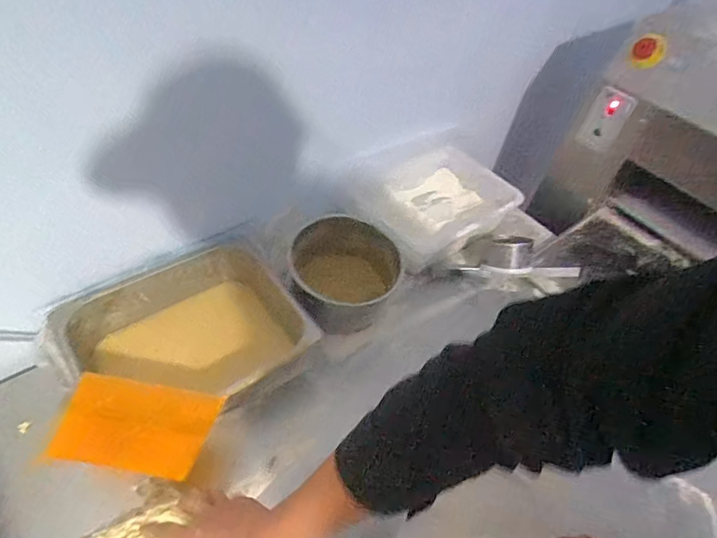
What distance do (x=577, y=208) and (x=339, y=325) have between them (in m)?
0.746

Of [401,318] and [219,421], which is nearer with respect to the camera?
[219,421]

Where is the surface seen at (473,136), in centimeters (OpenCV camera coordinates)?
(23.9, -27.6, 96.4)

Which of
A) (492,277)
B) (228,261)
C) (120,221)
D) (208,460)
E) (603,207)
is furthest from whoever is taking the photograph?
(603,207)

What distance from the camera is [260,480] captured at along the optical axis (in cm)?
64.8

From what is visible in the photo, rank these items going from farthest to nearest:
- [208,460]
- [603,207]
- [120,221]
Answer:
[603,207]
[120,221]
[208,460]

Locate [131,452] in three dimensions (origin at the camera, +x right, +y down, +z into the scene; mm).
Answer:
(-276, 222, 544)

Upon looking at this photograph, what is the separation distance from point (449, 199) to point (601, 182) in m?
0.362

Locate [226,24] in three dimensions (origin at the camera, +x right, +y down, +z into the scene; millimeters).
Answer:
(-158, -292, 540)

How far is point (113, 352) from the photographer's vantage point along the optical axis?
2.340 feet

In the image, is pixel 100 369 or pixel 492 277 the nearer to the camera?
pixel 100 369

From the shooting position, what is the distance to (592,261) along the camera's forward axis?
1.028 meters

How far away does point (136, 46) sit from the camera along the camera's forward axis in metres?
0.561

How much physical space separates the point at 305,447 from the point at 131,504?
249 mm

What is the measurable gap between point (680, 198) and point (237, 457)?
40.78 inches

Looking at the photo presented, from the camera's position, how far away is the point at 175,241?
0.767m

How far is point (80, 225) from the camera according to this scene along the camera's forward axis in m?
0.683

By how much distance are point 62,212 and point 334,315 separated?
458mm

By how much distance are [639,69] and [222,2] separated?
28.64 inches

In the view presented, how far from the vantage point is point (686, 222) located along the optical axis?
1.046m

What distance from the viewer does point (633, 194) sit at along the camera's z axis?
1033 mm

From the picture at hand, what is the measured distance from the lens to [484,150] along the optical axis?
99.8 centimetres

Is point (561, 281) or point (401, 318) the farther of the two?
point (561, 281)
